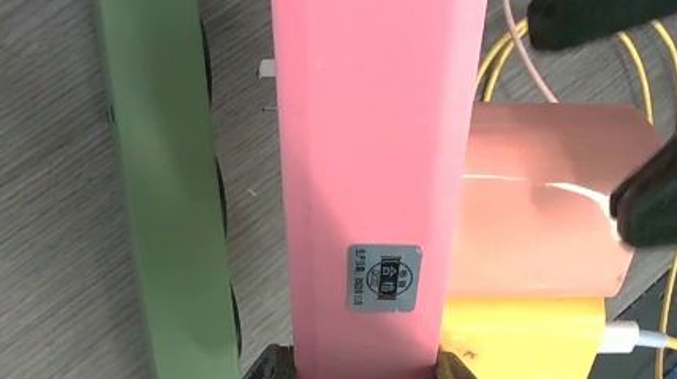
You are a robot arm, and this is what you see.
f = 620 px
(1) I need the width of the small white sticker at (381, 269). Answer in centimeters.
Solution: 1.3 cm
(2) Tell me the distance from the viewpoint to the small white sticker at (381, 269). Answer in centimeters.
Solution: 11.2 cm
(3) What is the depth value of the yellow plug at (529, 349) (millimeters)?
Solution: 150 mm
